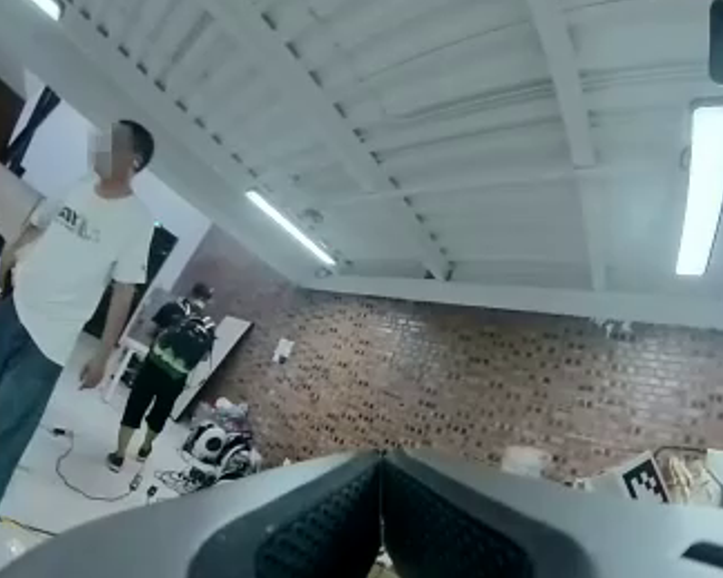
<question>How far does the point at (413, 65) lie from the point of view of this shot? Roughly is fine. Tell me briefly.</question>
<answer>About 1.7m.</answer>
<question>I need to know which of the point at (338, 148) and the point at (329, 36) is farther from the camera. Tell me briefly.</question>
<answer>Looks like the point at (338, 148).</answer>
<question>I'm trying to figure out how much farther back the point at (570, 407) is than the point at (521, 47). Any idea? Roughly is fine. Answer in a sentence.</question>
<answer>It's 0.8m farther away.</answer>
<question>I want to know how far the point at (255, 463) is from the camera. Roughly is fine. Answer in a sentence.</question>
<answer>That's 3.3m.</answer>
<question>Say whether the point at (201, 427) is located less than 5m from the camera that shot this.</question>
<answer>Yes</answer>
<question>What is the distance between the point at (521, 47) and the point at (201, 427), measured point to point? Roughly is fine. Tell me briefly.</question>
<answer>Around 4.3m.</answer>
